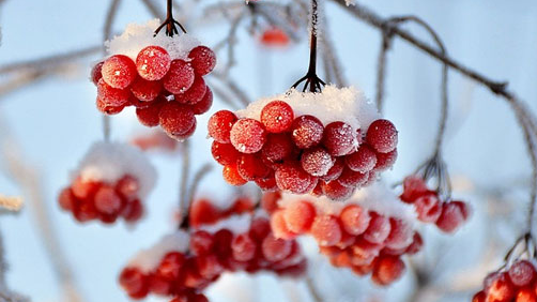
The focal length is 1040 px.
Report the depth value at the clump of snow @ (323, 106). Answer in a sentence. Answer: It's 24.9 cm away.
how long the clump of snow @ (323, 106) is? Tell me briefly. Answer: 3.4 cm, roughly.
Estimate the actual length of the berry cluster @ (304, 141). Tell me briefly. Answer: Probably 4.4 cm.
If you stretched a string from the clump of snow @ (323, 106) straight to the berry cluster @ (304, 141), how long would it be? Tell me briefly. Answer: Straight line: 1.2 cm.
